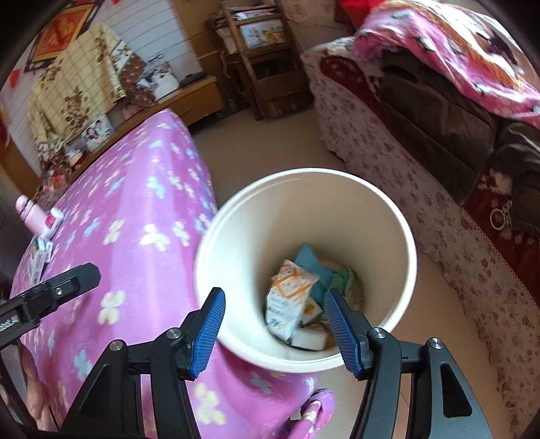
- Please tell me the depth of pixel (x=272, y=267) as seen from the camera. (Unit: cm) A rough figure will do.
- 44 centimeters
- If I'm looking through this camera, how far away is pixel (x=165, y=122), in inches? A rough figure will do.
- 18 inches
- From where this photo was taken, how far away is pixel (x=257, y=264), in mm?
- 397 millimeters
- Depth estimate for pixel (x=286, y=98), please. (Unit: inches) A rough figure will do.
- 44 inches
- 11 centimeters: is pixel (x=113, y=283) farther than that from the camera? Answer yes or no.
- yes
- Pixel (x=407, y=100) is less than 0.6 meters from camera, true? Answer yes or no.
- yes
